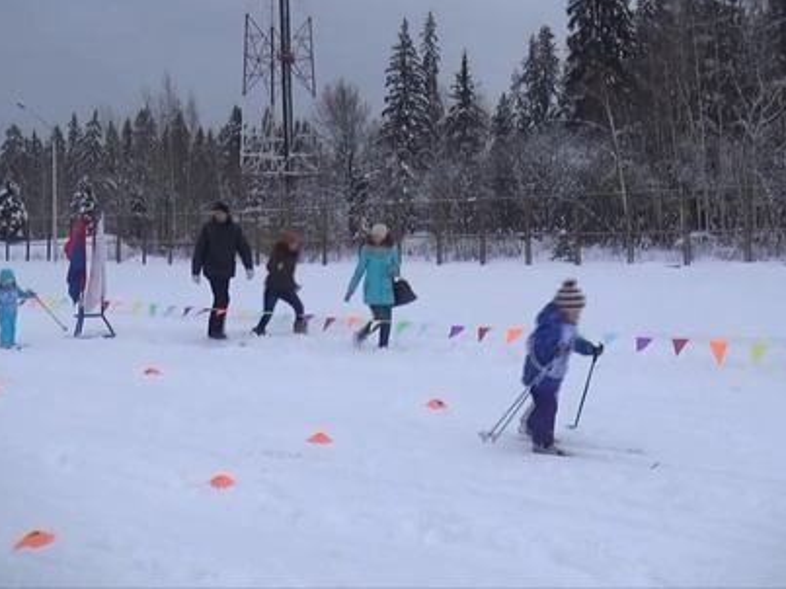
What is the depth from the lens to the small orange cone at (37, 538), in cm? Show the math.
Edge pixels: (16, 542), (55, 538)
Physical span across the line of sight ≈ 22.9 cm
Span in the image = √((55 - 16)² + (542 - 538)²) = 39 px
Focal length ≈ 880 px
Distance from the camera = focal length × physical span / span in the image = 880 × 22.9 / 39 = 516.7 cm
